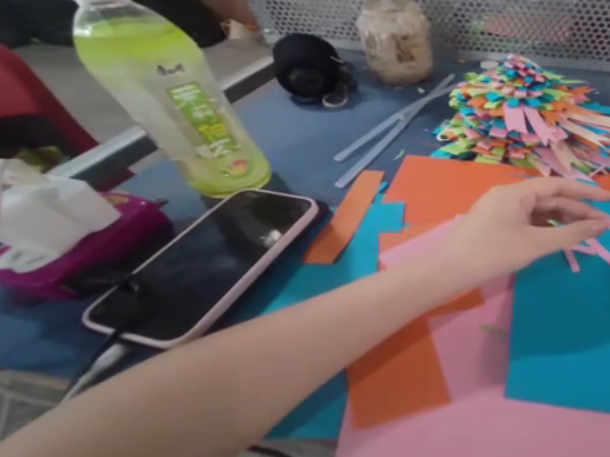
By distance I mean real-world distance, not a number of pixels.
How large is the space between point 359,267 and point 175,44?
0.747 ft

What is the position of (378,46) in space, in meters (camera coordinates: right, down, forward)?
(0.076, -0.283, 0.471)

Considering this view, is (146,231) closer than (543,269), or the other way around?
(543,269)

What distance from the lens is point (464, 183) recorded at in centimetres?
34.4

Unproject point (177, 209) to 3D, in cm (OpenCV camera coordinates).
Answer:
(-10.0, -2.4, 43.2)

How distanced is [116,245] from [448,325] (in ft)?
0.820

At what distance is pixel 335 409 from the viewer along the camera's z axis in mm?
255

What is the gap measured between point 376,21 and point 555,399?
49.9cm

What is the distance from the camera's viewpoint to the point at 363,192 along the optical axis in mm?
378

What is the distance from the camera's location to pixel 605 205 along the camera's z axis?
0.927ft

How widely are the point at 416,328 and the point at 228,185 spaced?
230mm

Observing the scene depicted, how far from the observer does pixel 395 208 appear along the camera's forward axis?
350 mm

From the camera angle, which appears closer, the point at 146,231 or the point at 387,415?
the point at 387,415

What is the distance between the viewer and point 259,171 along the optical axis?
1.334 feet

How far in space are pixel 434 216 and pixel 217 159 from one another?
183 mm

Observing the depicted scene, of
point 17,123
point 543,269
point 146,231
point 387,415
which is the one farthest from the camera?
point 17,123

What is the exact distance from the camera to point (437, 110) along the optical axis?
18.07 inches

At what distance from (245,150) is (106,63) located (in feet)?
0.366

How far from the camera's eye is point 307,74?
503 millimetres

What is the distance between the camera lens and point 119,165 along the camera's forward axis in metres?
0.569

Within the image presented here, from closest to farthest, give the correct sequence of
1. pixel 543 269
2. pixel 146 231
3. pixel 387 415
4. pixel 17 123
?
pixel 387 415, pixel 543 269, pixel 146 231, pixel 17 123

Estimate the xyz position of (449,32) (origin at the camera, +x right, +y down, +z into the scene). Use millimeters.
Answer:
(193, -382, 549)
